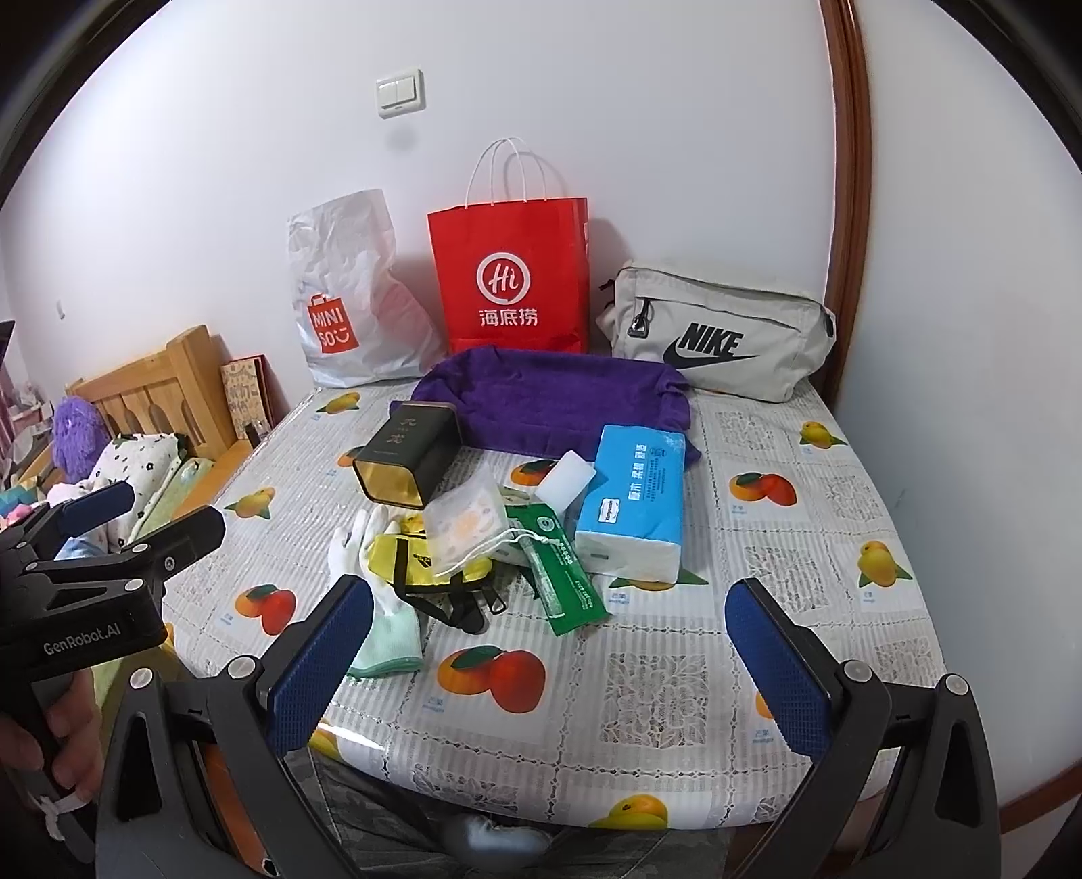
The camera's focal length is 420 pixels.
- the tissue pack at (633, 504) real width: 8.5 centimeters.
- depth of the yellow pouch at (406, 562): 33.0 centimeters.
